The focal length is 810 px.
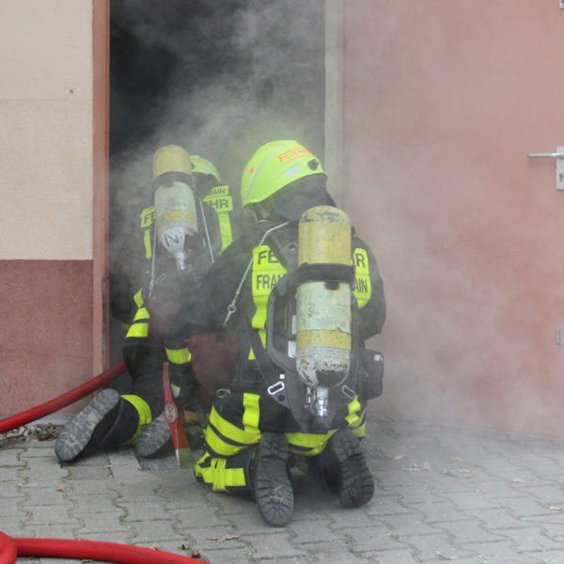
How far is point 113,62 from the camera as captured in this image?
6.20 metres

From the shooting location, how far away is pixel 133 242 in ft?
16.1

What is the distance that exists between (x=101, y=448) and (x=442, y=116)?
8.40 ft

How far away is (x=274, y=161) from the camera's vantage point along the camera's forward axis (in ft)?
11.2

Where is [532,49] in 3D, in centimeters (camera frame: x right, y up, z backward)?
(132, 122, -428)

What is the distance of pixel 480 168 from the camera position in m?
4.43

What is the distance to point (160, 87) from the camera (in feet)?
20.6

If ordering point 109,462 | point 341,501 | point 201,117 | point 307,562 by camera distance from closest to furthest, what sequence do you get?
point 307,562
point 341,501
point 109,462
point 201,117

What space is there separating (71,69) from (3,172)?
0.69 m

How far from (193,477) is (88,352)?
1.17 metres

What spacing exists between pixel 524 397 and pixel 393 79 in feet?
6.36

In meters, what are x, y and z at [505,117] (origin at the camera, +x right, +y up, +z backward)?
(1.20, 0.88, -4.36)

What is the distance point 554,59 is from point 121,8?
10.7 feet

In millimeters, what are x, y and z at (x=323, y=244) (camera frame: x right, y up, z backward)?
(153, 135, -2965)

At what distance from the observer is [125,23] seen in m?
6.11

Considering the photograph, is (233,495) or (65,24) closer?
(233,495)

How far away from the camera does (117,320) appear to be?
5133 mm

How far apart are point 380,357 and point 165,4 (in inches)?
151

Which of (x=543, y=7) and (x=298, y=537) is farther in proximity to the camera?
(x=543, y=7)

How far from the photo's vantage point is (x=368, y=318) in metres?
3.49

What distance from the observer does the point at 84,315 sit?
14.9 ft

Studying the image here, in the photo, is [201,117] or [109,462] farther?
[201,117]

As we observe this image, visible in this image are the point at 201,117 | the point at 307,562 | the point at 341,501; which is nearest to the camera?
the point at 307,562
